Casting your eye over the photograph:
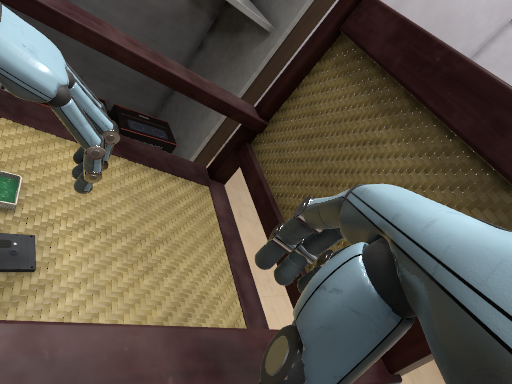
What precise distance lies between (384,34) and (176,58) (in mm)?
1001

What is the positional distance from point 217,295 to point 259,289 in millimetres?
798

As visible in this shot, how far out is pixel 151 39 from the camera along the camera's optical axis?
1.233 metres

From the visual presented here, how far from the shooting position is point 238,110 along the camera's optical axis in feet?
2.108

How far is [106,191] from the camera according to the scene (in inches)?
21.22

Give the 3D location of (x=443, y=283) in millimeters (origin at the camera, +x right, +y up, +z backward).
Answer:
(39, -19, -71)

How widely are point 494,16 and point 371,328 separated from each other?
241.8cm

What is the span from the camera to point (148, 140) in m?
1.114

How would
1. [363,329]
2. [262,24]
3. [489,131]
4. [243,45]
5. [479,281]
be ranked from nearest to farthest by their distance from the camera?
[479,281], [363,329], [489,131], [262,24], [243,45]

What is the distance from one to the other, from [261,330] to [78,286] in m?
0.247

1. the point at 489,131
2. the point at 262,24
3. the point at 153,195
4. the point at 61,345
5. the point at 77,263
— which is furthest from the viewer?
the point at 262,24

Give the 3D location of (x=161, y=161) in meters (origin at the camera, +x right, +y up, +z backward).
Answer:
(-0.191, 0.062, -0.686)

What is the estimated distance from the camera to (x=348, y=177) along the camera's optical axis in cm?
50.3

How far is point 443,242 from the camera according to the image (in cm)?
8.1

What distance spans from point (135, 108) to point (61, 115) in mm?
1241

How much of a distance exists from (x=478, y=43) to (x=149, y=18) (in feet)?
6.197

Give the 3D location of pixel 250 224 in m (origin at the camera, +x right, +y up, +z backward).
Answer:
(-0.025, -0.151, -1.576)

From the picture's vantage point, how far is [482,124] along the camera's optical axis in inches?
14.51

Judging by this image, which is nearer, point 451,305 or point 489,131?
point 451,305

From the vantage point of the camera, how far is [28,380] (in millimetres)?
168

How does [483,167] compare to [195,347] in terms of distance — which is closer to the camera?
[195,347]

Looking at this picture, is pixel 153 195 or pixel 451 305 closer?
pixel 451 305

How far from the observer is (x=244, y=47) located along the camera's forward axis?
3.665 feet
